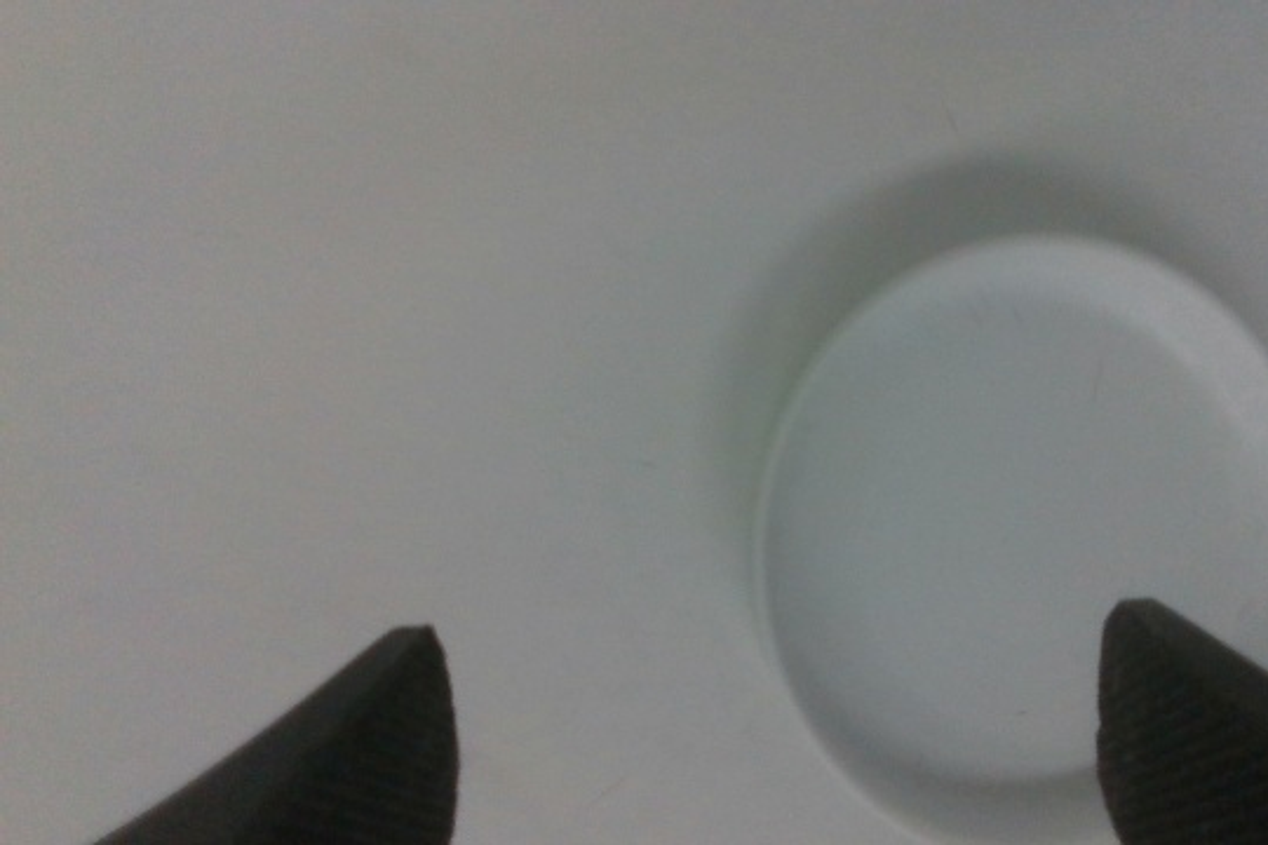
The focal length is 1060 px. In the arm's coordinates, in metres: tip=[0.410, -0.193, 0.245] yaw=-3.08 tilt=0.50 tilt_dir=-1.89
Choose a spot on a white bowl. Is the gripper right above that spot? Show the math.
White bowl: pixel (1046, 505)
Spot straight below the gripper: (644, 578)
Error right in the picture: about 0.129 m
Error up in the picture: about 0.016 m
Picture right, in the arm's axes = (cos(yaw), sin(yaw)) = (cos(-3.08), sin(-3.08)) = (-0.998, -0.062)
Picture up, in the arm's axes = (-sin(yaw), cos(yaw)) = (0.062, -0.998)
Move = error right * picture right + error up * picture up = 0.129 * (-0.998, -0.062) + 0.016 * (0.062, -0.998) = (-0.128, -0.024) m
New position = tip + move = (0.410, -0.193) + (-0.128, -0.024) = (0.282, -0.217) m
Length of the move = sqrt((-0.128)^2 + (-0.024)^2) = 0.130 m
Lined up (within 0.02 m)? 0.130 >= 0.02, so no
